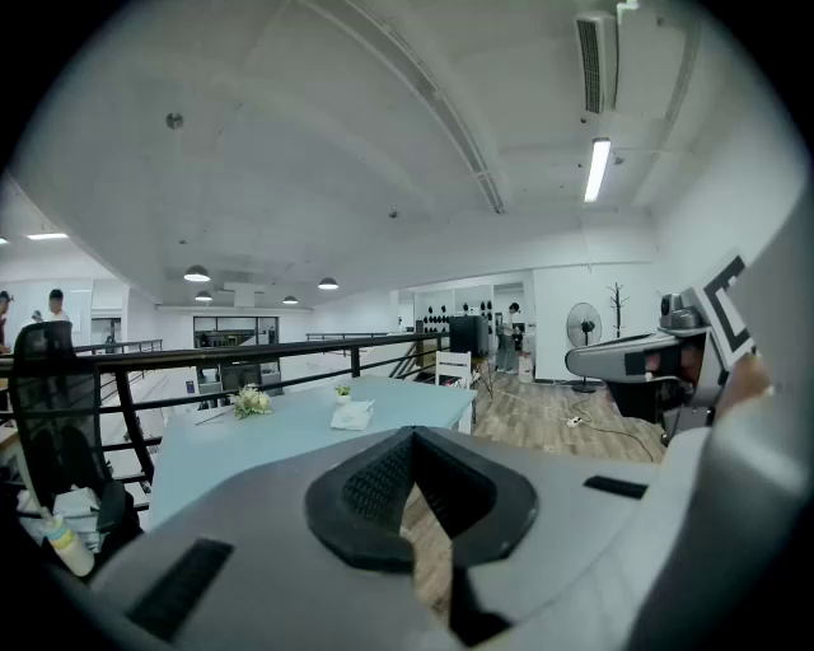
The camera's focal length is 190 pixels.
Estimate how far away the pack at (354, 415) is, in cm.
62.8
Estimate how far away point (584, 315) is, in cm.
268.8
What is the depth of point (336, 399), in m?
0.84
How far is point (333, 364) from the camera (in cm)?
564.3
